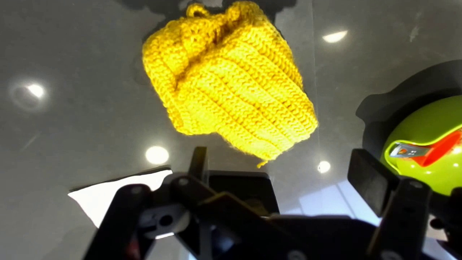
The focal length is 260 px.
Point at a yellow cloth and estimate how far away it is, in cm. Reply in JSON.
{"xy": [222, 70], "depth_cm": 26.4}
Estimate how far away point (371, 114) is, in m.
0.36
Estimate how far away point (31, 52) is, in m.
0.29
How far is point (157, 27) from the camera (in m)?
0.29
